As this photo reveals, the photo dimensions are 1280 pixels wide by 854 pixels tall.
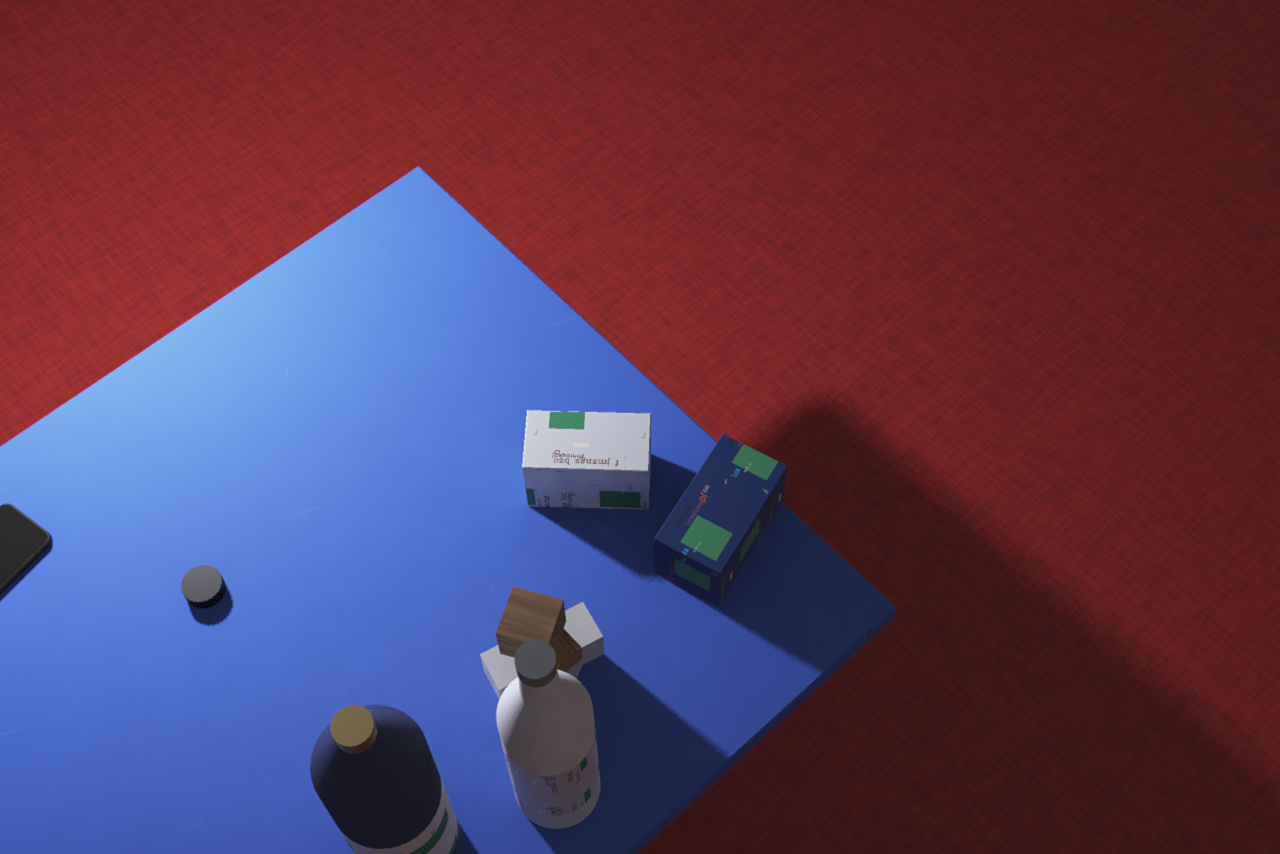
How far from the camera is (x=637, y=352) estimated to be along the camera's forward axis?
91.87 inches

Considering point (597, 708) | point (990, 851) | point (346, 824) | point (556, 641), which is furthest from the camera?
point (990, 851)

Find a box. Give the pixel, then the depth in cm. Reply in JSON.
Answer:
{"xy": [587, 459], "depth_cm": 144.6}

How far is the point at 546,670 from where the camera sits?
1.10 meters

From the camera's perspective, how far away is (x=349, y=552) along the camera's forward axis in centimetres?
148.7

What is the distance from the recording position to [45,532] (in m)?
1.49

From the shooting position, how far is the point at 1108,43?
2.64 metres

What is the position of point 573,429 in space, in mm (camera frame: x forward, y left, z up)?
(1463, 63, -2)

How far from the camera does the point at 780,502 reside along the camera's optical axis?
4.923ft

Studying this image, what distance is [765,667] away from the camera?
1.43m

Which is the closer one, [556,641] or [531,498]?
[556,641]

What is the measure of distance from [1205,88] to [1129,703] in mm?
1120

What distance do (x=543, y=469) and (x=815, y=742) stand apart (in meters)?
0.76

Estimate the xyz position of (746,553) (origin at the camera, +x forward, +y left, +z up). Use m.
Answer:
(1.462, -0.101, -0.120)

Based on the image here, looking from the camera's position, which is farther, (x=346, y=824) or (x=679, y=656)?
(x=679, y=656)

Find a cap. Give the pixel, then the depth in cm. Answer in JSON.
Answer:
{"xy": [203, 586], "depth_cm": 145.3}

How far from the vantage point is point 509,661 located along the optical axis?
133.5 centimetres

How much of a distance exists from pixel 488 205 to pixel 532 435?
1.09 metres

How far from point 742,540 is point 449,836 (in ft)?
1.21
